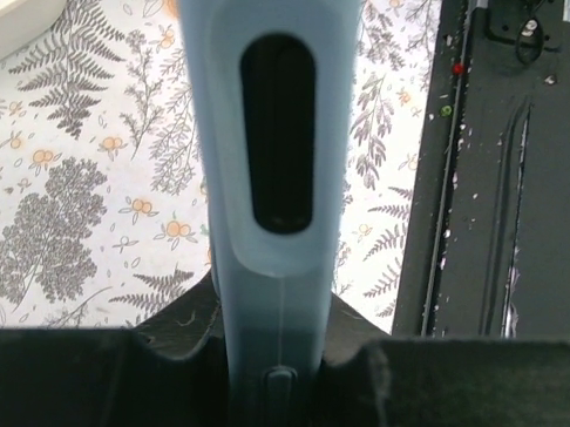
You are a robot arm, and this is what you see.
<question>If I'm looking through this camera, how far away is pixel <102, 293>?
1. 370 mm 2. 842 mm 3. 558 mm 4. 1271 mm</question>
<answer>1. 370 mm</answer>
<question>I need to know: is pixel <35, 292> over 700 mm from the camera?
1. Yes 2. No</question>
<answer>2. No</answer>
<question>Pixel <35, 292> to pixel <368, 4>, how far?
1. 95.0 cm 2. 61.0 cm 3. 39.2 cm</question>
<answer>3. 39.2 cm</answer>
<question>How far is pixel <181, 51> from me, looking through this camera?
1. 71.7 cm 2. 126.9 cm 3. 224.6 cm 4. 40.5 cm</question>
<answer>4. 40.5 cm</answer>
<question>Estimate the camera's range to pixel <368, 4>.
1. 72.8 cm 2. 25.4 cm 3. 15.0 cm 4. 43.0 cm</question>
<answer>4. 43.0 cm</answer>
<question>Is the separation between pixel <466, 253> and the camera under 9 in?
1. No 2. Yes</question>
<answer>1. No</answer>
